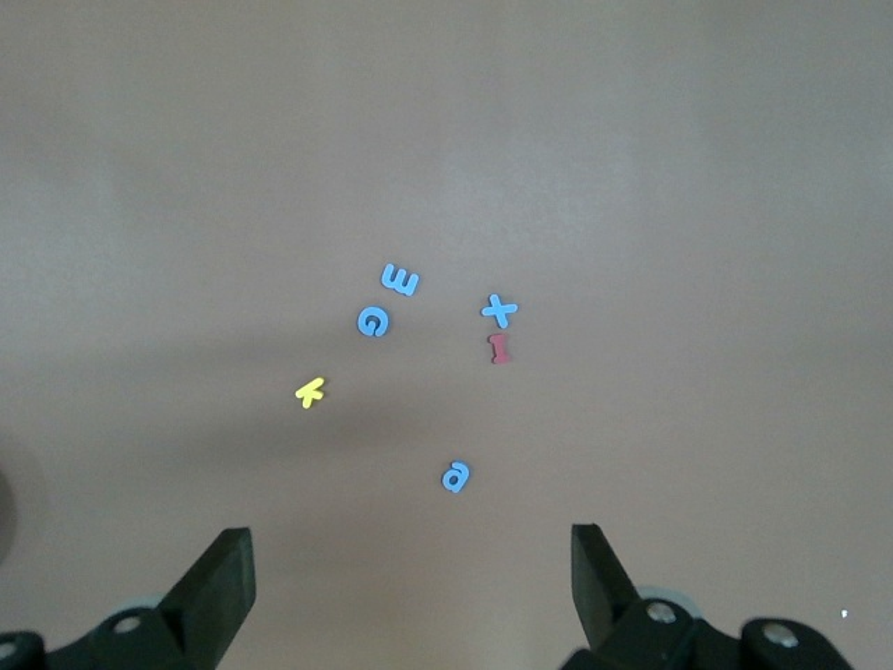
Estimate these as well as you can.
Q1. Find: distance between gripper tips and the yellow letter at (310, 392).
1) 263 millimetres
2) 440 millimetres
A1. 2

